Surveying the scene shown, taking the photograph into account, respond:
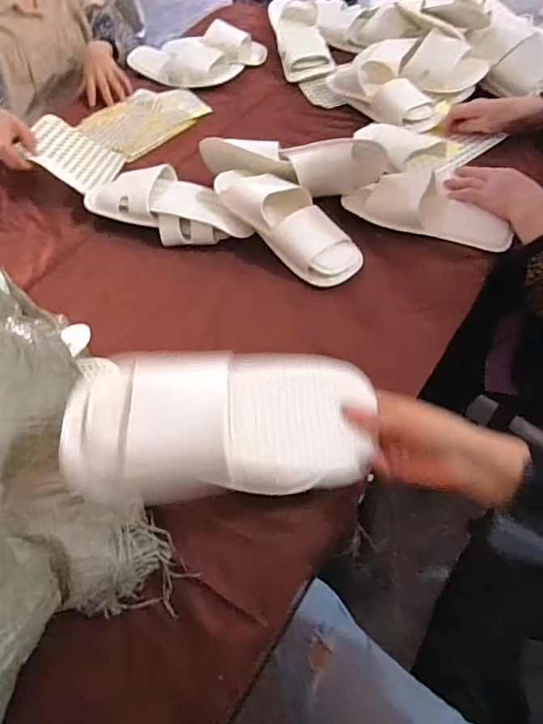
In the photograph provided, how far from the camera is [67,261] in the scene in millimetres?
810

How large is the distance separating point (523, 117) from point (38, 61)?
1.062 metres

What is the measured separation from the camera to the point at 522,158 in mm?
874

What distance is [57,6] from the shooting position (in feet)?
3.863

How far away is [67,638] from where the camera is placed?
487 millimetres

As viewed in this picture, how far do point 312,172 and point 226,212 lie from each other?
0.483ft

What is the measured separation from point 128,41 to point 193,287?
91.2cm

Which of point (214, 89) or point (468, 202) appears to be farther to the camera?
point (214, 89)

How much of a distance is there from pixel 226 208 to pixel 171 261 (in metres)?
0.119

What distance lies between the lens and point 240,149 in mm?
793

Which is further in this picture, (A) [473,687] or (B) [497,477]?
(A) [473,687]

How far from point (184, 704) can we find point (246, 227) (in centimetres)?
60.3

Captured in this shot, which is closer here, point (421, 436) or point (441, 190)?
point (421, 436)

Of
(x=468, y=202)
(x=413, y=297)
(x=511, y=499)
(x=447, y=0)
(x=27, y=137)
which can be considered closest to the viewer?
(x=511, y=499)

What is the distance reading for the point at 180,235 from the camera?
78.0 cm

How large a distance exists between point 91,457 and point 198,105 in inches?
35.65

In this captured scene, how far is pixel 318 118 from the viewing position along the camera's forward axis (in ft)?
3.379

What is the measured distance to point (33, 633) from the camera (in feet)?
1.431

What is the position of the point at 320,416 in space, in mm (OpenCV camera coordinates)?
(43, 48, 444)

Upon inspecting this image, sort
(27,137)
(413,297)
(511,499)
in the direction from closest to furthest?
(511,499) < (413,297) < (27,137)

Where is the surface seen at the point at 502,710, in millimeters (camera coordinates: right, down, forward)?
(319, 478, 703)

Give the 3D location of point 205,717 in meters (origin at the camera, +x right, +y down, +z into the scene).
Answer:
(-0.059, 0.316, 0.465)

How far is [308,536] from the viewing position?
0.512 m
